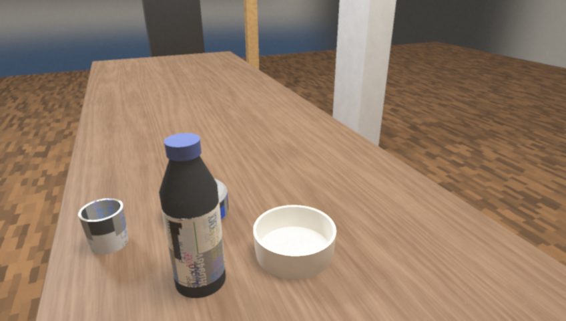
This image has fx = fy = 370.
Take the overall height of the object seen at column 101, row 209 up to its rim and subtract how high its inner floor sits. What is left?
1.7 inches
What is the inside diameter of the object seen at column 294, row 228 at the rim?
3.4 inches
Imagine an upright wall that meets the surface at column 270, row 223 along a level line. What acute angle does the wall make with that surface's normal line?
87°
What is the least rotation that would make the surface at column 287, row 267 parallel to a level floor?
87°
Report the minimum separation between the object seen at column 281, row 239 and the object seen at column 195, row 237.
1.4 inches
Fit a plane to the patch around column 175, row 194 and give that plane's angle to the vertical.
23°
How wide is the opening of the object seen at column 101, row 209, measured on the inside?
1.6 inches
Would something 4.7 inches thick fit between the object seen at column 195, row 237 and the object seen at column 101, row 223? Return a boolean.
false
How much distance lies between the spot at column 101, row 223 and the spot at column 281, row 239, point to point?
7.9 inches
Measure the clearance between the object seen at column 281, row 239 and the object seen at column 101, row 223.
5.9 inches
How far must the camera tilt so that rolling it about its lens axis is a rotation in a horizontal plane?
64°
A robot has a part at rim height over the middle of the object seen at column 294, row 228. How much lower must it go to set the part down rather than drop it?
1.1 inches
